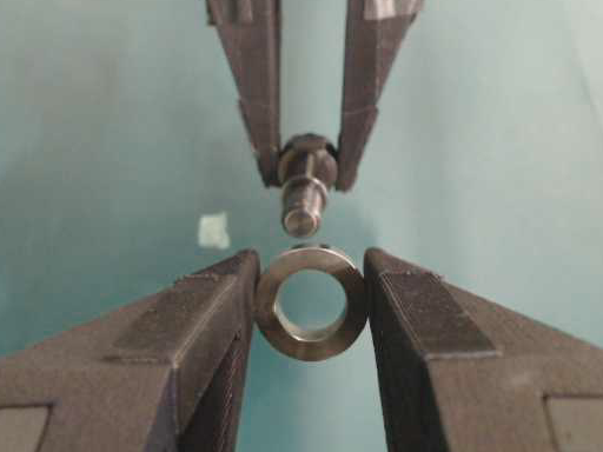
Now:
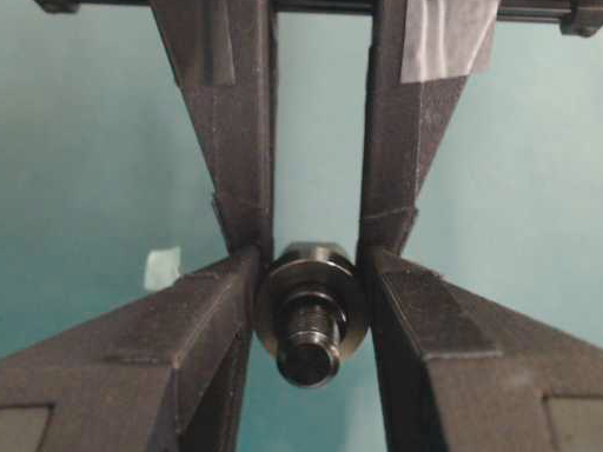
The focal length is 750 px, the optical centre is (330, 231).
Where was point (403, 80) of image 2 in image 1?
[365, 19]
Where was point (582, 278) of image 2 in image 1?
[543, 224]
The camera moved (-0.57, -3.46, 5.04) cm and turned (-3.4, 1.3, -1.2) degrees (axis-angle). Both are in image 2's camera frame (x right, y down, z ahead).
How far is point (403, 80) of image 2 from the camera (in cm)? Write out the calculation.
Match in image 1: (365, 19)
Lens distortion: small
Without the rotation = (365, 19) rotated by (3.4, -1.3, 1.2) degrees = (353, -29)
Disparity in y = -29 - 80 = -109 px
Pixels from centre = -29 - 231 = -260 px
Depth = (focal length · move down - pixels from centre · move ahead) / disparity = (750 · (-3.46) - (-260) · 5.04) / (-109) = (-2595 - (-1310.4)) / (-109) = -1284.6 / (-109) = 11.8 cm
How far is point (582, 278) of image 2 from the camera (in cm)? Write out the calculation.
Match in image 1: (543, 224)
Lens distortion: small
Without the rotation = (543, 224) rotated by (3.4, -1.3, 1.2) degrees = (526, 184)
Disparity in y = 184 - 278 = -94 px
Pixels from centre = 184 - 231 = -47 px
Depth = (focal length · move down - pixels from centre · move ahead) / disparity = (750 · (-3.46) - (-47) · 5.04) / (-94) = (-2595 - (-236.88)) / (-94) = -2358.12 / (-94) = 25.1 cm
